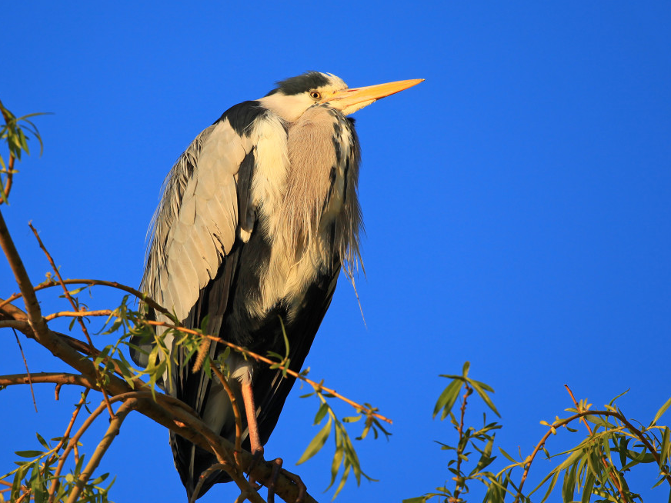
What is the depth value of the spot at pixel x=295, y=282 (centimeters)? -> I'd estimate 129.9 centimeters.
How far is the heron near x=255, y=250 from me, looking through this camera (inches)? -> It's 50.6 inches away.
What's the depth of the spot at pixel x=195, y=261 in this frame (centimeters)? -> Maybe 129.3 centimeters.
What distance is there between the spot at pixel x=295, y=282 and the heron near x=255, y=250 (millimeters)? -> Straight line: 67 millimeters.
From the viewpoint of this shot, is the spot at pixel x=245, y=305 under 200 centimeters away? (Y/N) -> Y
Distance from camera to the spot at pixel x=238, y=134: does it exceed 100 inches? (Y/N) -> N
